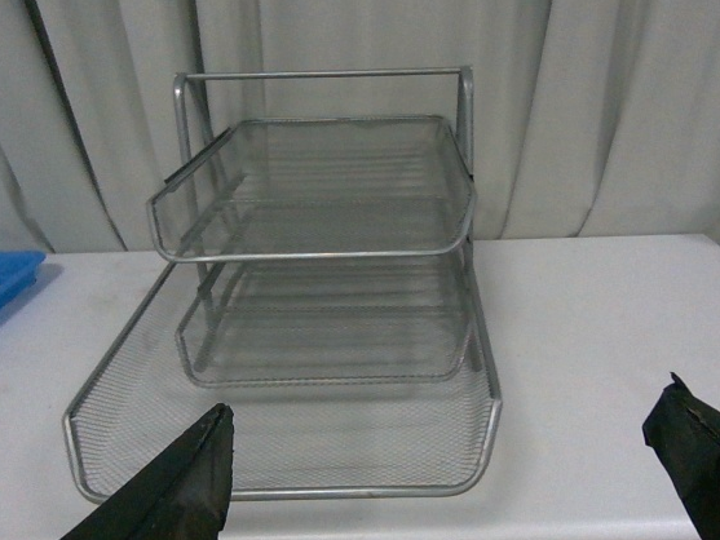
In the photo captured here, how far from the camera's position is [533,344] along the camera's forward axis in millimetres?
541

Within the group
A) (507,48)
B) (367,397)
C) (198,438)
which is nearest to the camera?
(198,438)

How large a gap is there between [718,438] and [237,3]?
64.8cm

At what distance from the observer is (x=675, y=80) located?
61.8 cm

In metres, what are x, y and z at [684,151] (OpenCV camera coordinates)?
(0.432, -0.158, 0.669)

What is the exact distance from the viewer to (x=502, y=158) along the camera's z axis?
0.699 meters

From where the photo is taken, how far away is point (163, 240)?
389 mm

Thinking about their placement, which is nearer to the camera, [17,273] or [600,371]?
[600,371]

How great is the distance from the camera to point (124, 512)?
0.070 metres

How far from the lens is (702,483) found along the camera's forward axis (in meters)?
0.082

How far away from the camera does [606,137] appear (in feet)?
2.184

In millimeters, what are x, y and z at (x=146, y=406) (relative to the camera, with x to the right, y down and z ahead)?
(-142, 91, 345)

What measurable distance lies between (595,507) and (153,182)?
0.646 metres

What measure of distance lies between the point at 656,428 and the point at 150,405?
32.6cm

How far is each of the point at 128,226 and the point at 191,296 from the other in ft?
1.059

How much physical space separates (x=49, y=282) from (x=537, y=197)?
674 millimetres

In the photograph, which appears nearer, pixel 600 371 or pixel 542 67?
pixel 600 371

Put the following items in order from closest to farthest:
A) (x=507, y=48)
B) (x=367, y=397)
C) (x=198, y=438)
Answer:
(x=198, y=438) → (x=367, y=397) → (x=507, y=48)

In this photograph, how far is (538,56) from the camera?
2.072ft

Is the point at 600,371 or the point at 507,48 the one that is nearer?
the point at 600,371

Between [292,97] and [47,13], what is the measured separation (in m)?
0.284

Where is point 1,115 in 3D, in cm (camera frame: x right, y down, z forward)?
(-44.4, -19.1, 66.1)

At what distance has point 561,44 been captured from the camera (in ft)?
2.018
